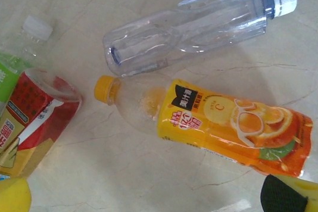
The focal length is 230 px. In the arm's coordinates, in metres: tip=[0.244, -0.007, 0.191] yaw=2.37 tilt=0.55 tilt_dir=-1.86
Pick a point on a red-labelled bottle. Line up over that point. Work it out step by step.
Red-labelled bottle: at (25, 123)
Going straight down, the gripper lands at: (183, 140)
Error right in the picture ≈ -0.170 m
Error up in the picture ≈ 0.014 m
Picture right, in the arm's axes = (cos(yaw), sin(yaw)) = (cos(2.37), sin(2.37)) = (-0.717, 0.697)
Picture up, in the arm's axes = (-sin(yaw), cos(yaw)) = (-0.697, -0.717)
Move = error right * picture right + error up * picture up = -0.170 * (-0.717, 0.697) + 0.014 * (-0.697, -0.717) = (0.112, -0.129) m
Goal = tip + move = (0.244, -0.007) + (0.112, -0.129) = (0.356, -0.136) m
Distance to move = sqrt(0.112^2 + (-0.129)^2) = 0.171 m
Lined up to begin with (within 0.02 m)? 0.171 >= 0.02, so no
